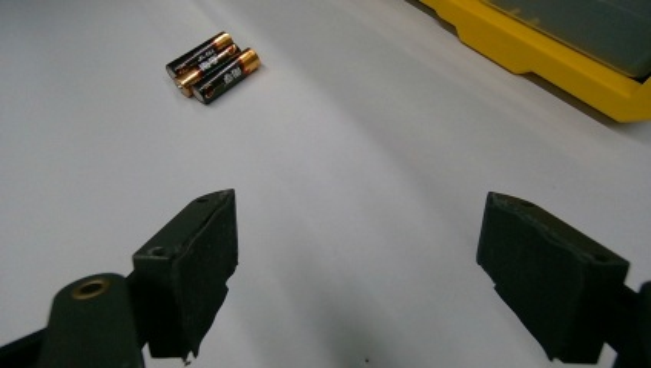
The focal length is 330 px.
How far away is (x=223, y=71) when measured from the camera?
21.8 centimetres

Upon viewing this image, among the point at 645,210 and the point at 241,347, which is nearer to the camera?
the point at 241,347

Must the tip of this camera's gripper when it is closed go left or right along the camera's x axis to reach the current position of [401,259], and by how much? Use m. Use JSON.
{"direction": "right", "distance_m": 0.027}

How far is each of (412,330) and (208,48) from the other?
21.3cm

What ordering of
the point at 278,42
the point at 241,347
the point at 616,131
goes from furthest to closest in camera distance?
the point at 278,42, the point at 616,131, the point at 241,347

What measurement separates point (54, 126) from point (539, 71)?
1.031 ft

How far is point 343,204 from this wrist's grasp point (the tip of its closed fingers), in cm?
6.2

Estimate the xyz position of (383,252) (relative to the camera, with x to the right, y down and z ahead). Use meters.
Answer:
(0.028, 0.033, 0.159)

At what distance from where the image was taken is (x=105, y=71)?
0.241 m

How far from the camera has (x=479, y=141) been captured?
19.5 centimetres

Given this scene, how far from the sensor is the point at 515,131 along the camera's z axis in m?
0.199

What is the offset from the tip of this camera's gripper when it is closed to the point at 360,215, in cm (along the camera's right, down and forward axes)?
(0.9, 1.0, 5.8)

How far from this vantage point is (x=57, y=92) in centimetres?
23.0

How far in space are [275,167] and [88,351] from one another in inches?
5.76

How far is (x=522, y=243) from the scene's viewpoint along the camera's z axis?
8.2 centimetres

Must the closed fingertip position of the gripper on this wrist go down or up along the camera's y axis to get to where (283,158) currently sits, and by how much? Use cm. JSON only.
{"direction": "up", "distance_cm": 2.1}

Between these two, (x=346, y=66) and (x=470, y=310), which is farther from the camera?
(x=346, y=66)

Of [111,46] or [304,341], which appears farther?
[111,46]

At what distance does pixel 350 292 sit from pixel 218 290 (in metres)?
0.082

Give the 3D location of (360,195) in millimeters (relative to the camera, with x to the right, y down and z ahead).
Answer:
(18, 6, 177)

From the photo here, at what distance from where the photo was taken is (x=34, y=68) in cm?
24.5

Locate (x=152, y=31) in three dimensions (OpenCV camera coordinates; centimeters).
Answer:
(-13.9, -12.3, 26.7)

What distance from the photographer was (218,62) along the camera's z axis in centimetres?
22.2

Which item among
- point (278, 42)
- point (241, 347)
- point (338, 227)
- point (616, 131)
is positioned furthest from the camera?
point (278, 42)

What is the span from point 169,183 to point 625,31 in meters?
0.266

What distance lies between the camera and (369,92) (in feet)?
0.722

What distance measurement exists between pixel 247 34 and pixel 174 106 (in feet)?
0.286
